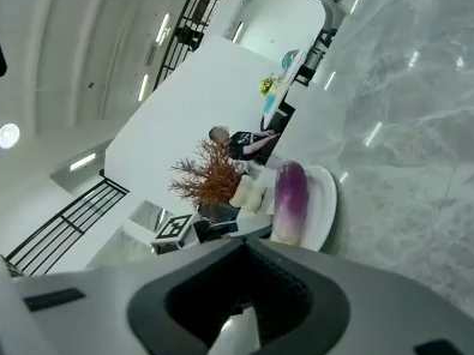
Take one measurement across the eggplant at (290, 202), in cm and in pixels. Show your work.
Physical span ≈ 5.0 cm
Opposite edges: (273, 201), (307, 204)
Span in the image = √((307 - 273)² + (204 - 201)²) = 34 px
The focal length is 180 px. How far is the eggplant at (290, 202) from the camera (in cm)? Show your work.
Distance = focal length · physical span / span in the image = 180 · 5.0 / 34 = 26.5 cm
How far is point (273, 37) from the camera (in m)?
5.20
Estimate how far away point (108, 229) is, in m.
3.27
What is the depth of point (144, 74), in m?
7.35
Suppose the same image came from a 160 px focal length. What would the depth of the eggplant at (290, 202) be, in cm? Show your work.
Distance = focal length · physical span / span in the image = 160 · 5.0 / 34 = 23.5 cm
